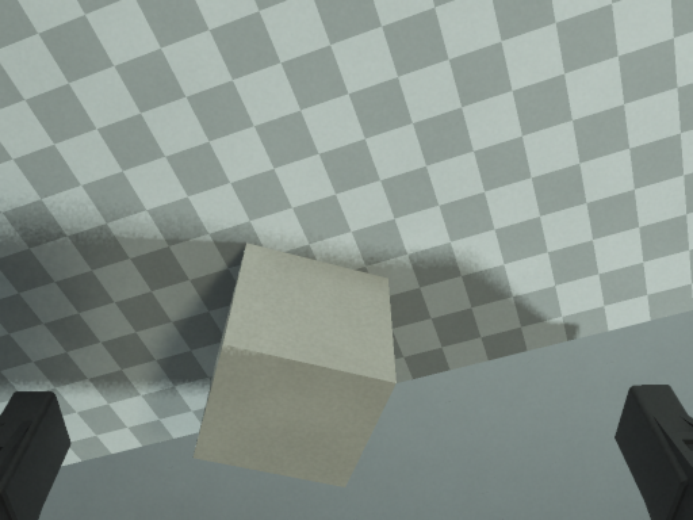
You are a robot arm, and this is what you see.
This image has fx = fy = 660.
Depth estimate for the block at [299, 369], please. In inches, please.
It's 4.2 in away.
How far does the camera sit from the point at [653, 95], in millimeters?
Roughly 109 mm from the viewpoint.
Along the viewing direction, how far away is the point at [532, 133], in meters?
Close to 0.113 m.
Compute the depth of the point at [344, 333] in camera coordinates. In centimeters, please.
11.3 cm, roughly.
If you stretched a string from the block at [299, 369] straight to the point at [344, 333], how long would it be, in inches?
0.5 in or so.
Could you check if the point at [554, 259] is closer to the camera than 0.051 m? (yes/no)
no
